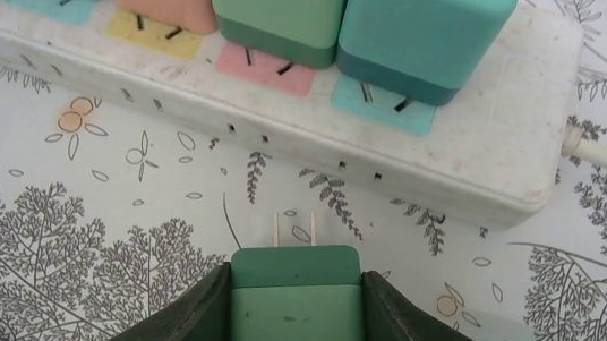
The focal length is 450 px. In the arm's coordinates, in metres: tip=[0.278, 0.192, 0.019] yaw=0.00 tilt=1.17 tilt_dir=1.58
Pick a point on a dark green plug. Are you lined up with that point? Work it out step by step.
Dark green plug: pixel (298, 322)
Where the gripper would land if it went straight down: (298, 280)
Offset right in the image ≈ 0.001 m
Offset up in the image ≈ -0.015 m
Image right, in the arm's axes = (cos(yaw), sin(yaw)) = (cos(0.00), sin(0.00)) = (1.000, 0.000)
Image up, in the arm's axes = (-sin(yaw), cos(yaw)) = (0.000, 1.000)
Move = offset right × image right + offset up × image up = 0.001 × (1.000, 0.000) + (-0.015) × (0.000, 1.000) = (0.001, -0.015) m
Goal = tip + move = (0.278, 0.192) + (0.001, -0.015) = (0.279, 0.177) m
Distance to move = √(0.001² + (-0.015)²) = 0.015 m
Lined up (within 0.02 m)? 0.015 < 0.02, so yes
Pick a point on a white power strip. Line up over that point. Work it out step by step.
White power strip: pixel (471, 158)
Where the gripper would land if it went straight down: (298, 280)
Offset right in the image ≈ 0.056 m
Offset up in the image ≈ 0.037 m
Image right, in the arm's axes = (cos(yaw), sin(yaw)) = (cos(0.00), sin(0.00)) = (1.000, 0.000)
Image up, in the arm's axes = (-sin(yaw), cos(yaw)) = (0.000, 1.000)
Move = offset right × image right + offset up × image up = 0.056 × (1.000, 0.000) + 0.037 × (0.000, 1.000) = (0.056, 0.037) m
Goal = tip + move = (0.278, 0.192) + (0.056, 0.037) = (0.334, 0.229) m
Distance to move = √(0.056² + 0.037²) = 0.067 m
Lined up before the move (within 0.02 m)? 0.067 ≥ 0.02, so no
